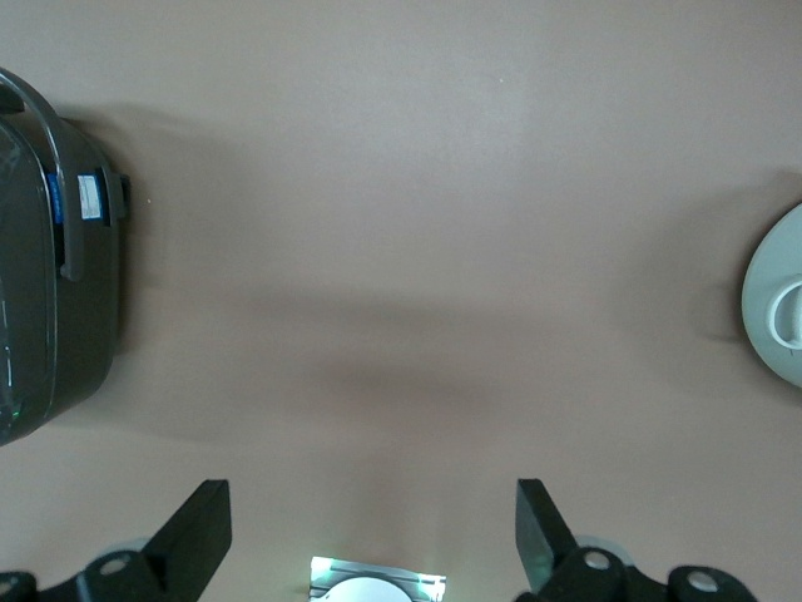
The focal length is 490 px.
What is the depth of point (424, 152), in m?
0.562
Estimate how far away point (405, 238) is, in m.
0.586
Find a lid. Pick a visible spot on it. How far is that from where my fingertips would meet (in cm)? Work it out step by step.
Where the fingertips would meet: at (374, 490), depth ~ 16.4 cm
Lid: at (26, 226), depth ~ 44.0 cm
Ahead = object depth - fingertip depth = 44.0 - 16.4 = 27.6 cm
Right of the fingertips ~ -33.5 cm
Down from the fingertips ~ -13.5 cm
Distance = sqrt(ahead**2 + right**2 + down**2) = sqrt(27.6**2 + (-33.5)**2 + (-13.5)**2) = 45.5 cm
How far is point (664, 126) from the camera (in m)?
0.541
